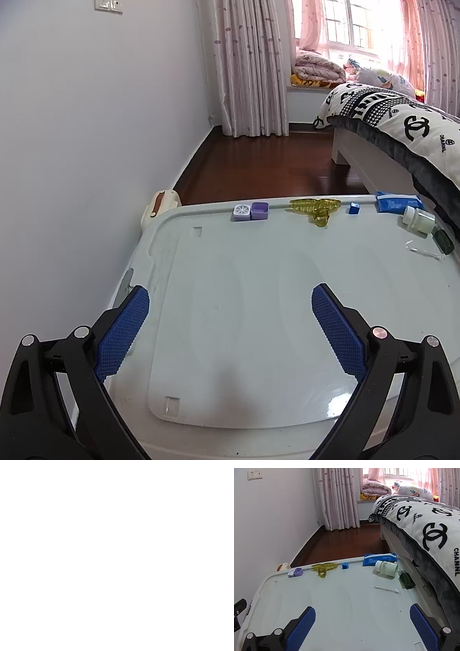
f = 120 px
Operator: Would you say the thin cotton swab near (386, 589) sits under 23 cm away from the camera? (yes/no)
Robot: No.
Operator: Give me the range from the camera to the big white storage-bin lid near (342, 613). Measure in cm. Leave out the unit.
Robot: 27.5
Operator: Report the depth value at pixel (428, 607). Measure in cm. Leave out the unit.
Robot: 23.0
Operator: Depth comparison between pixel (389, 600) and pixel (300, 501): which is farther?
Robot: pixel (300, 501)
